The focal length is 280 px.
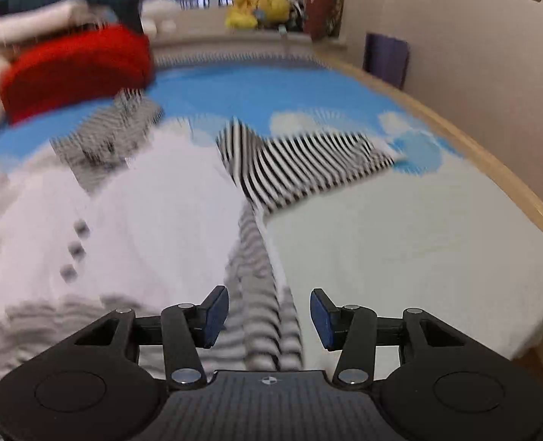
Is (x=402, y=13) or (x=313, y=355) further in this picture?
(x=402, y=13)

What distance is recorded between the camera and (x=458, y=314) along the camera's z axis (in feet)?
0.878

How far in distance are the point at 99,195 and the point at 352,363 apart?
42.3 centimetres

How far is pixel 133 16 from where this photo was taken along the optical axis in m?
0.779

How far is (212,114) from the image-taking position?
0.695m

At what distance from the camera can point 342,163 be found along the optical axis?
487 millimetres

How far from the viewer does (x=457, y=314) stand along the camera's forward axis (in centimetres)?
26.8

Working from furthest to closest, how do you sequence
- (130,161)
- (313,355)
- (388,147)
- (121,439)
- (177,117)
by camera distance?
(177,117) > (388,147) > (130,161) > (313,355) > (121,439)

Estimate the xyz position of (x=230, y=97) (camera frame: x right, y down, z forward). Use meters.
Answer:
(-0.124, -0.375, 0.800)

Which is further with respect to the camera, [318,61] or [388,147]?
[318,61]

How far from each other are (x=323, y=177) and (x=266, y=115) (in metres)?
0.331

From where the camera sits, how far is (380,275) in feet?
1.050

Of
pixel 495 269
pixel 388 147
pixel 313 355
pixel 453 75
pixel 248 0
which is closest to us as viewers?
pixel 313 355

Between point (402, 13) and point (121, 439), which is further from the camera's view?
point (402, 13)

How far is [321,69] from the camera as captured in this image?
1133 mm

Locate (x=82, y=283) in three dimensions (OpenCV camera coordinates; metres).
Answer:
(-0.203, 0.066, 0.251)

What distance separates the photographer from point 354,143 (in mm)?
549

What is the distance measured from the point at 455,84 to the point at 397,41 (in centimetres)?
37.1

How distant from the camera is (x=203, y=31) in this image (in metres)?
1.189

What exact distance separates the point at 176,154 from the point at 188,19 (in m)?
1.219

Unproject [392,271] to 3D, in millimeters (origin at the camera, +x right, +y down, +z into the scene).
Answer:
(149, 63, 324)

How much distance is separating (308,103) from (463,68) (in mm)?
739

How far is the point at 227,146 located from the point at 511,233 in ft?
1.809
